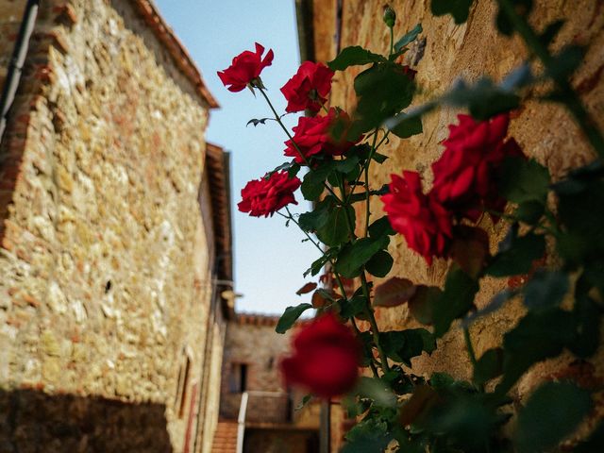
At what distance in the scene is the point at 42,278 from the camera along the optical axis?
9.50 ft

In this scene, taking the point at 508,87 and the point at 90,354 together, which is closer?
the point at 508,87

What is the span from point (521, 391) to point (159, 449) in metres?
5.35

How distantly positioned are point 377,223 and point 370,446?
1.54 ft

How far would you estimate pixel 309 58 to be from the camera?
4.82 meters

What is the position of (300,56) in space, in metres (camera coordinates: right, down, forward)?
(-0.01, -1.75, 4.84)

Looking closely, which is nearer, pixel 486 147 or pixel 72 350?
pixel 486 147

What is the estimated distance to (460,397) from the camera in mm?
657

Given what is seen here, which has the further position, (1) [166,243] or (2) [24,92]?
(1) [166,243]

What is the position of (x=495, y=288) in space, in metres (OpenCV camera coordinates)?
(0.41, 0.13, 0.98)

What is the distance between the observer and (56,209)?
309cm

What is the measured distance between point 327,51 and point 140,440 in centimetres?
429

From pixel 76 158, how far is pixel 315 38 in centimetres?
252

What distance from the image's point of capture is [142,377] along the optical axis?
185 inches

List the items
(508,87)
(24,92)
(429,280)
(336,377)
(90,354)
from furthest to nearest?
(90,354)
(24,92)
(429,280)
(508,87)
(336,377)

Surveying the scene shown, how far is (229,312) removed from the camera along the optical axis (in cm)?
1338

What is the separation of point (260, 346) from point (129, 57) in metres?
12.2

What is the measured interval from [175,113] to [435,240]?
5597mm

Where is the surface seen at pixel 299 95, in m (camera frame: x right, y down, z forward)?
(-0.01, -0.31, 1.13)

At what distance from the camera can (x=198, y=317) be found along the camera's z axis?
800 cm

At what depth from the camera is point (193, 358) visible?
786cm

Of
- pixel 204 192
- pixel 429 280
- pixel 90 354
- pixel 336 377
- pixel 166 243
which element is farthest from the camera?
pixel 204 192

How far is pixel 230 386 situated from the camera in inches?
602
